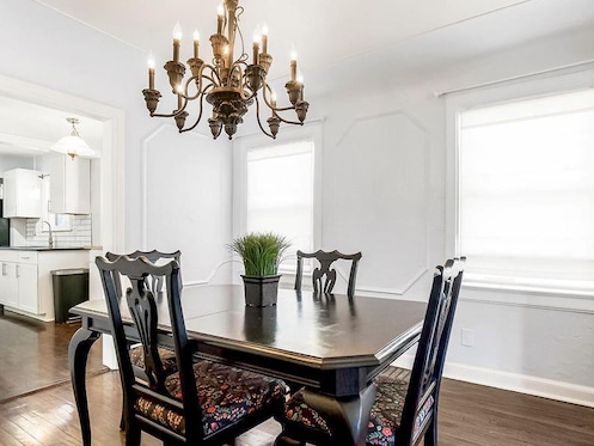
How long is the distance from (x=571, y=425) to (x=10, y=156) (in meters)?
7.92

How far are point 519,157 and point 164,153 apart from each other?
114 inches

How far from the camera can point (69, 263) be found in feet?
16.5

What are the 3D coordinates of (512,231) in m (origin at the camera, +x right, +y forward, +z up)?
(1.56, 2.74, -0.06)

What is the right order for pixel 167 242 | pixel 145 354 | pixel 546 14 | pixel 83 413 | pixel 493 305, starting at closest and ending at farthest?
1. pixel 145 354
2. pixel 83 413
3. pixel 546 14
4. pixel 493 305
5. pixel 167 242

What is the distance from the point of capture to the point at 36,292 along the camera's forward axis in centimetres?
466

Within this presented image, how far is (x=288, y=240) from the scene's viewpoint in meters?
3.90

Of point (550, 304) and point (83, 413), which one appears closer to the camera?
point (83, 413)

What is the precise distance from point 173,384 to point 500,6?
2.70 metres

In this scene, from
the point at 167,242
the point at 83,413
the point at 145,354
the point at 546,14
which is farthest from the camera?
the point at 167,242

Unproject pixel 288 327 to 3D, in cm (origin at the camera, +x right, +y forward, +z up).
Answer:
(-3, 145, -39)

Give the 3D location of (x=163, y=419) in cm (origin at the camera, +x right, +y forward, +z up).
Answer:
(-48, 138, -71)

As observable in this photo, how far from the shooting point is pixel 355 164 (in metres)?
3.46

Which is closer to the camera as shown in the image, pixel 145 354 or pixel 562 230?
pixel 145 354

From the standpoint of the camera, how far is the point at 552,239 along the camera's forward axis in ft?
8.47

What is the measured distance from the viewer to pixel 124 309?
1.73 metres

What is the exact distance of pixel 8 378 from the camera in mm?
2839

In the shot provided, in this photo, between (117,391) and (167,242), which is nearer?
(117,391)

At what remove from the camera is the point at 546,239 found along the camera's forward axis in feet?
8.54

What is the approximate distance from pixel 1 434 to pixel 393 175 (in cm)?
308

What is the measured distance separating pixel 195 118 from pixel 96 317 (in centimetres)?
254

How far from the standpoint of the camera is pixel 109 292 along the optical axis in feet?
4.69

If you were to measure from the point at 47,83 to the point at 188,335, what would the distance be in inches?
90.4
